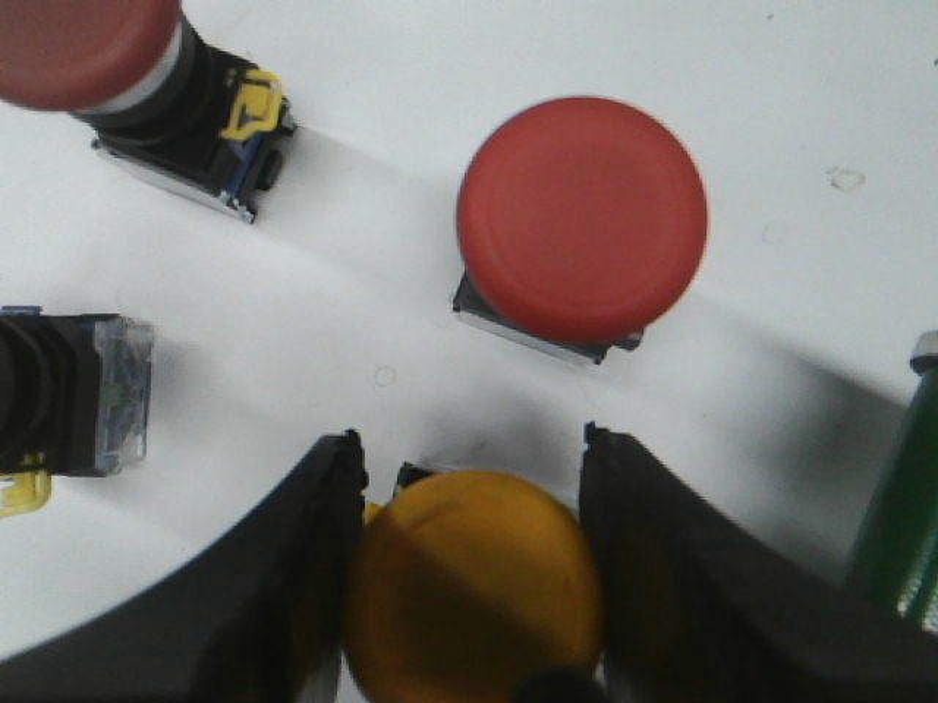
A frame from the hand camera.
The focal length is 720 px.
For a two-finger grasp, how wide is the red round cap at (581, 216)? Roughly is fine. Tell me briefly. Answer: 4 centimeters wide.
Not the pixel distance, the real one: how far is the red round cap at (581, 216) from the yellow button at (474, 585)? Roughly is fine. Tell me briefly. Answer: Roughly 6 centimeters in a straight line.
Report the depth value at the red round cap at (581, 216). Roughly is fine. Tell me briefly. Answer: Approximately 11 centimeters.
